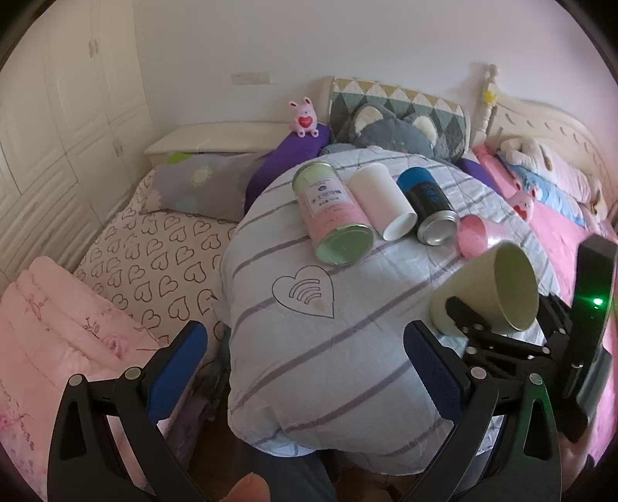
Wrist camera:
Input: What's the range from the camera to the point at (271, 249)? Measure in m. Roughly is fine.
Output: 0.28 meters.
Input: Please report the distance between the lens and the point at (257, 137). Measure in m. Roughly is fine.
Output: 1.12 meters.
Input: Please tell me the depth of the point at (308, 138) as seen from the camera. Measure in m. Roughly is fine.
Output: 0.85 meters.
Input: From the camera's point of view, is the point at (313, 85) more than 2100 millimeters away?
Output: Nope.
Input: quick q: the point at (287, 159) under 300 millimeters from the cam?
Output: Nope.
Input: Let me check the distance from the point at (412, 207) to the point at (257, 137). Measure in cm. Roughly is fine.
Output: 107 centimeters.
